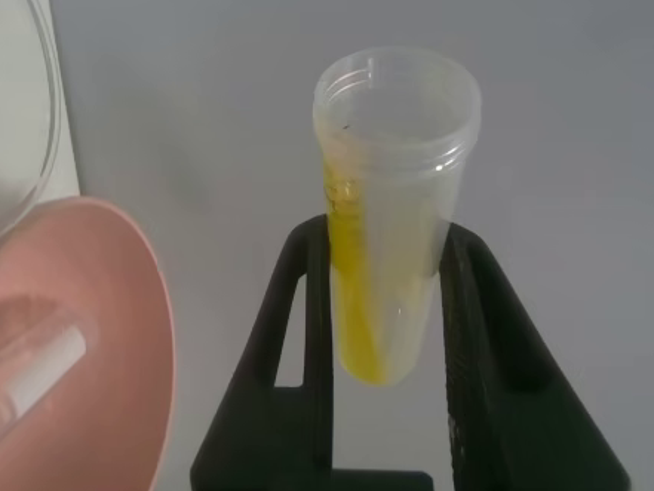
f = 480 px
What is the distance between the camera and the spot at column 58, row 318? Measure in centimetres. about 23.9cm
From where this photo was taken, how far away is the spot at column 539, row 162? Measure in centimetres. about 29.3cm
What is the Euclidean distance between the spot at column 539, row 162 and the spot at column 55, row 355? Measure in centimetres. about 28.8cm
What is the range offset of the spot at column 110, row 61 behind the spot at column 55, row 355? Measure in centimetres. about 6.3cm
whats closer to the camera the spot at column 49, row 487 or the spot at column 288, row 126 the spot at column 49, row 487
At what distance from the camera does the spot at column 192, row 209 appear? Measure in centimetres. about 31.3cm
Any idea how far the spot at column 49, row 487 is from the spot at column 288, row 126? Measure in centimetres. about 22.2cm
